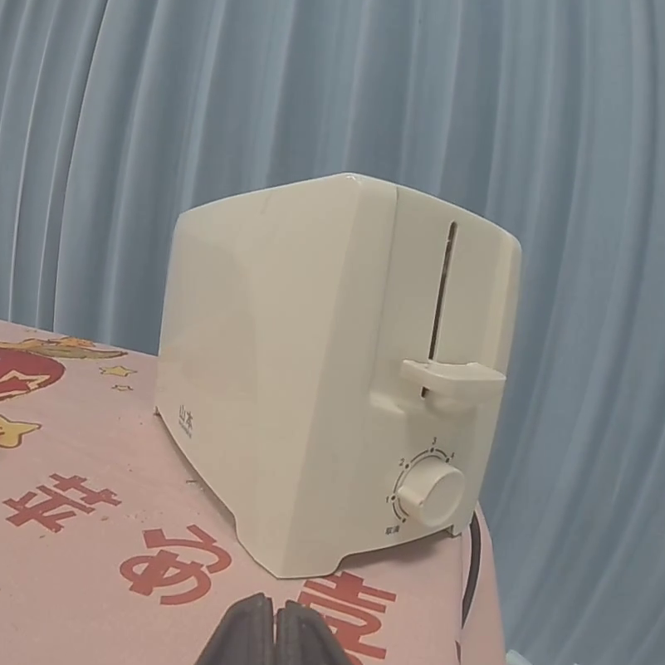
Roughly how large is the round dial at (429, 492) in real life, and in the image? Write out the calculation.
Real span ~ 2.7 cm
Endpoints: (415, 521), (445, 462)
Span in the image = sqrt((445 - 415)**2 + (521 - 462)**2) = 66 px
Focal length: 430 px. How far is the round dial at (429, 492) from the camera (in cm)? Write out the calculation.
Distance from the camera = focal length * real span / span in the image = 430 * 2.7 / 66 = 17.6 cm
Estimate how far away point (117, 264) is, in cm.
110.6
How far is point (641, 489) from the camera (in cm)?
75.3
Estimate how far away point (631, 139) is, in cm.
63.3
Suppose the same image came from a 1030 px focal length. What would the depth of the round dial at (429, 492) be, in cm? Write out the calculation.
Distance from the camera = focal length * real span / span in the image = 1030 * 2.7 / 66 = 42.1 cm
